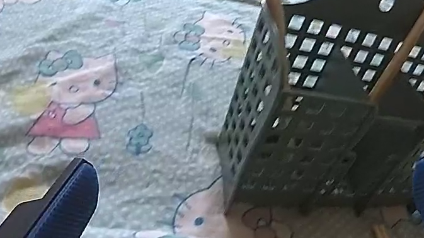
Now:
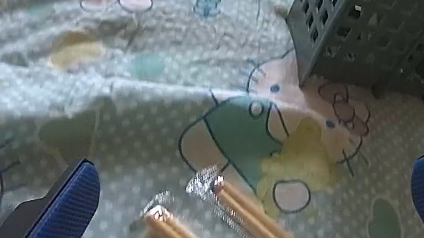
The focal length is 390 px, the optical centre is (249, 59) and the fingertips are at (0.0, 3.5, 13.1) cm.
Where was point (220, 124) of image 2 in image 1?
out of view
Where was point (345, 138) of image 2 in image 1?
out of view
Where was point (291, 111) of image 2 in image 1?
out of view
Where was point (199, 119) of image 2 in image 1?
out of view
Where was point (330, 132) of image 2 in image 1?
out of view
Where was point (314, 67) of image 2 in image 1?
[235, 199]
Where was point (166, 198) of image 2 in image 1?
out of view
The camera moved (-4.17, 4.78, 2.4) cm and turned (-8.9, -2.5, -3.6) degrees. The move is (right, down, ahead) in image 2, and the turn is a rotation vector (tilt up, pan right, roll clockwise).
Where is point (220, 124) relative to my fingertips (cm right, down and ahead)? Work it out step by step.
In image 1: out of view, so can't triangulate
Estimated depth ~ 18.2 cm
Right of the camera = (x - centre x) * depth / focal length = (220 - 249) * 18.2 / 390 = -1.4 cm
Down from the camera = (y - centre y) * depth / focal length = (124 - 59) * 18.2 / 390 = 3.0 cm
From the fingertips = (right, down, depth) - fingertips = (-1.4, 3.0, 18.2) - (0.0, 3.5, 13.1) = (-1.4, -0.5, 5.1) cm
Between the fingers? no
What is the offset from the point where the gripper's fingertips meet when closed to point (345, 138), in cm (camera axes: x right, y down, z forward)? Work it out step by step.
In image 1: out of view, so can't triangulate
Estimated depth ~ 20.4 cm
Right of the camera ~ 5.2 cm
Down from the camera ~ 4.3 cm
From the fingertips = (right, down, depth) - fingertips = (5.2, 4.3, 20.4) - (0.0, 3.5, 13.1) = (5.2, 0.8, 7.3) cm
Between the fingers? no
